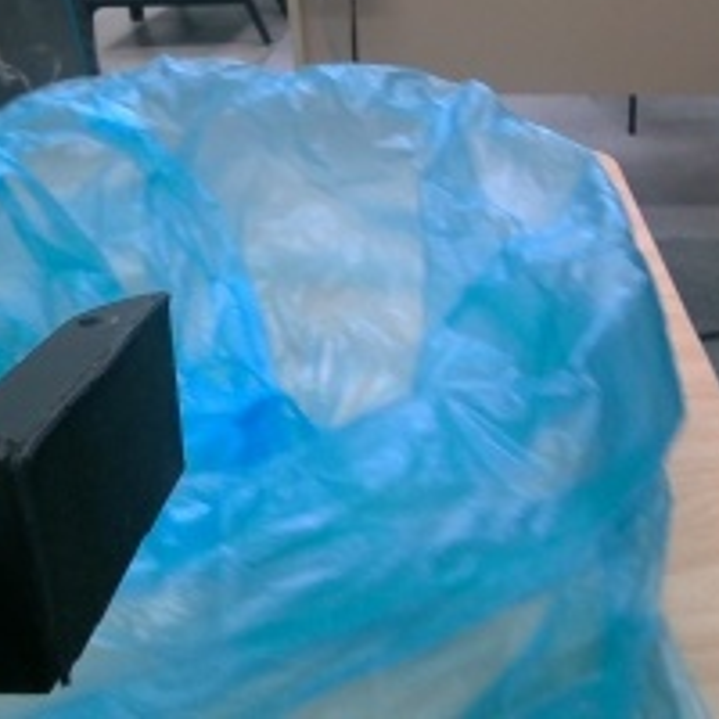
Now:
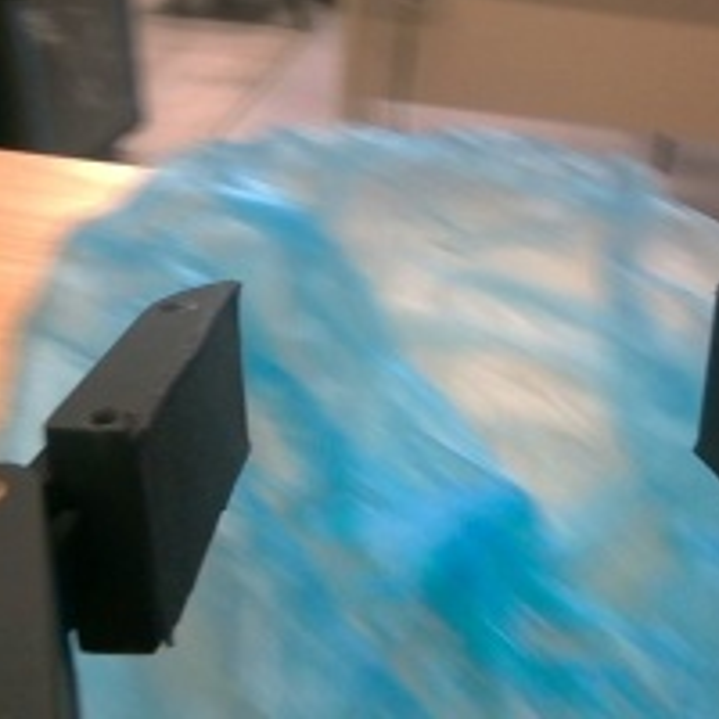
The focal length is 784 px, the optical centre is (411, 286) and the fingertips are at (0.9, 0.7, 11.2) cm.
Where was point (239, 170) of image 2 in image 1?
[95, 91]
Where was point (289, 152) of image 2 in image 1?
[152, 81]
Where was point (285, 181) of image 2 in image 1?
[142, 104]
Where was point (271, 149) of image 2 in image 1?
[134, 78]
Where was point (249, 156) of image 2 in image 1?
[111, 84]
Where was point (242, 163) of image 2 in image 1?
[101, 87]
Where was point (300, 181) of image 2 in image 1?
[158, 105]
